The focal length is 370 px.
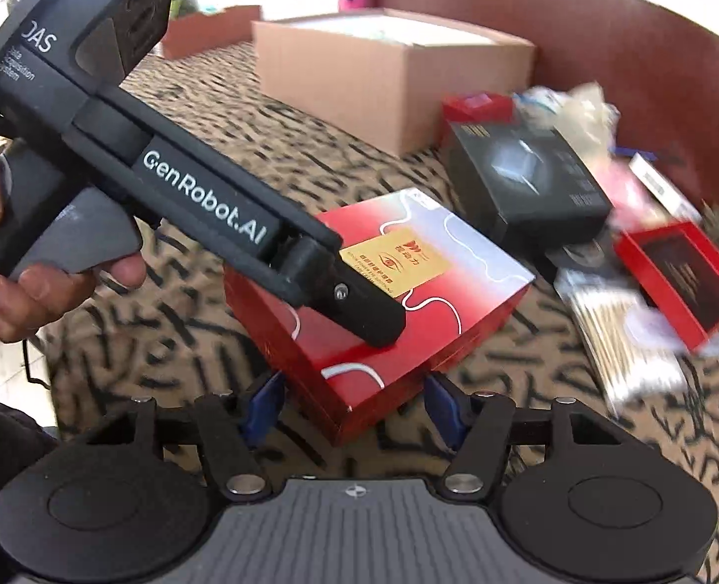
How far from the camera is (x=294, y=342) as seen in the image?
144 mm

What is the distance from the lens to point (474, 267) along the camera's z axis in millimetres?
172

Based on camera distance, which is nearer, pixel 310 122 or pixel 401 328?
pixel 401 328

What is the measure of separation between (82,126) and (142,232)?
23.1 centimetres

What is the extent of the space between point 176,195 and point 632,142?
51.4cm

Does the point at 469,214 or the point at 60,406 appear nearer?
the point at 60,406

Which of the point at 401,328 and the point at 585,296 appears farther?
the point at 585,296

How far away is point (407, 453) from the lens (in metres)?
0.167

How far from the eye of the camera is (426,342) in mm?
141

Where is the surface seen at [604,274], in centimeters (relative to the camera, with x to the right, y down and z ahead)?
(18.1, -1.2, 23.1)

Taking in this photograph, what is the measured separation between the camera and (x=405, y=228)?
186 millimetres

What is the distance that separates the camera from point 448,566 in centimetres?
3.9

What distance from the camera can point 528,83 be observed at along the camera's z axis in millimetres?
426

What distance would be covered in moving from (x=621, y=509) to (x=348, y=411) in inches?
3.90

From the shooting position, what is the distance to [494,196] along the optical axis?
221 mm

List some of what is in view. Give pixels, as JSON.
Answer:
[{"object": "box", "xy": [395, 283]}]

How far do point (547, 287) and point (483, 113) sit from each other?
7.06 inches

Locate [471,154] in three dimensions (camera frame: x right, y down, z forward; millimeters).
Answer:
(80, -97, 243)
